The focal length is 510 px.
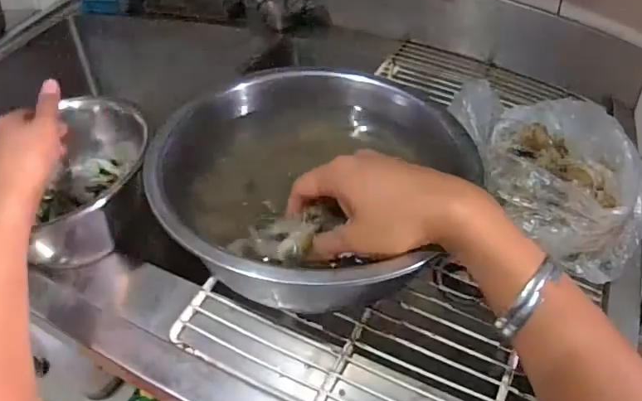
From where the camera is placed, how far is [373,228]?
355 mm

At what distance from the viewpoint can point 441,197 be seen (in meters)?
0.327

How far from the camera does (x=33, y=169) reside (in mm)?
342

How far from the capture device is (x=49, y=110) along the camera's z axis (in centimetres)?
38.1

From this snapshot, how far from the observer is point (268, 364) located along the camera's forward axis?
1.309 feet

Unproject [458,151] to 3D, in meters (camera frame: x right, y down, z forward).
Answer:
(0.124, -0.047, 0.449)

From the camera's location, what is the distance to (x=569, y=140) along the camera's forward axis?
482mm

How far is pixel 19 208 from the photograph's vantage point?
327 mm

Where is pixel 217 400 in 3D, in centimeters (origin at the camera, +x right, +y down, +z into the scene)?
(-7.8, 15.2, 36.2)

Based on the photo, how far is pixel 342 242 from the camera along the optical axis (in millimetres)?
378

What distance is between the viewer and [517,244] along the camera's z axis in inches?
12.86
